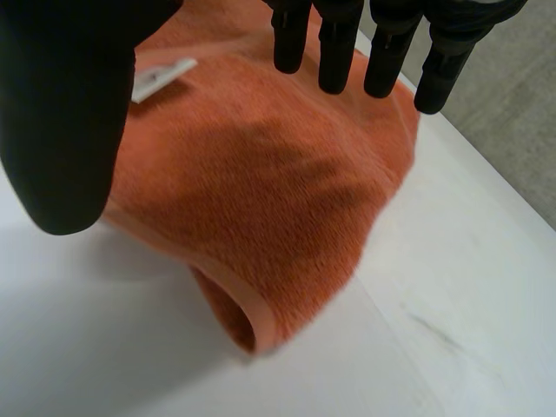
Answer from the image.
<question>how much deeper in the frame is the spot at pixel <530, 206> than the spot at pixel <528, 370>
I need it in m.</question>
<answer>0.320 metres</answer>
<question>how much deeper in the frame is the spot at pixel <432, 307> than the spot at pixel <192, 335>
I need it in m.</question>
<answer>0.074 metres</answer>
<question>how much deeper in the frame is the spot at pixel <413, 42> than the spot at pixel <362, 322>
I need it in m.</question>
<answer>0.482 metres</answer>
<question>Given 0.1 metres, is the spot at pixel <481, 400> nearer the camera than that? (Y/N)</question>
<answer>N</answer>
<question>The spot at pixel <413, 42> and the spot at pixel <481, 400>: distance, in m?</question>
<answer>0.681 metres</answer>
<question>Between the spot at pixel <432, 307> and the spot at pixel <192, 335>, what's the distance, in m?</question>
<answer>0.175 metres</answer>
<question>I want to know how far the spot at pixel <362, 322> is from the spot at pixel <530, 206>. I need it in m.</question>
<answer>0.519 metres</answer>
